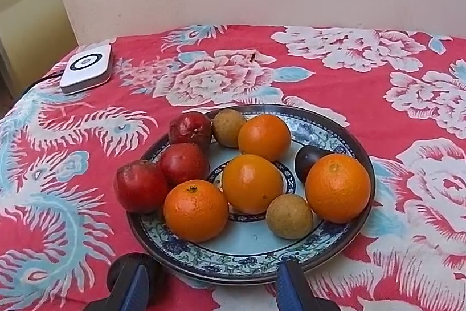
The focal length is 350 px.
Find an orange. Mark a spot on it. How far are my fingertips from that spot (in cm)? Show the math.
Where the fingertips would meet: pixel (217, 276), depth ~ 12.9 cm
Orange: pixel (338, 186), depth ~ 16.1 cm
Ahead = object depth - fingertip depth = 16.1 - 12.9 = 3.2 cm
Right of the fingertips ~ 5.8 cm
Down from the fingertips ~ -3.4 cm
Straight-line distance = sqrt(ahead**2 + right**2 + down**2) = sqrt(3.2**2 + 5.8**2 + (-3.4)**2) = 7.4 cm
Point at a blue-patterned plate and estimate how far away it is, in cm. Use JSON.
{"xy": [246, 255], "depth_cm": 17.7}
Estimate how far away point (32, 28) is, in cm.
136.0
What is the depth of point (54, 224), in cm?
22.2
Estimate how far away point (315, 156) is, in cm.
19.5
